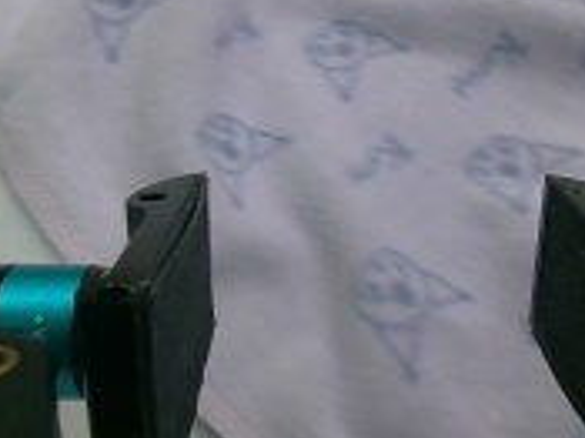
Pixel x=272, y=205 or the hem at pixel x=242, y=436: which one is farther away from the camera? Tell me briefly. -> Pixel x=272, y=205 is farther.
Pixel x=322, y=58 and pixel x=416, y=295: which one is nearer to the camera? Tell me briefly. -> Going with pixel x=416, y=295.
How far is it from the hem at pixel x=242, y=436 over to pixel x=416, y=295? Tell me briefly. -> That's roughly 52mm.
Distance between pixel x=322, y=58 and pixel x=272, y=205 please
Tell me briefly. -> That's roughly 53mm.
Find the distance between pixel x=356, y=158 and the camera. Tell me briefly. -> 193mm or so.
Could you estimate how far pixel x=519, y=252 is from the camera? Tell me briefly. -> 180mm or so.
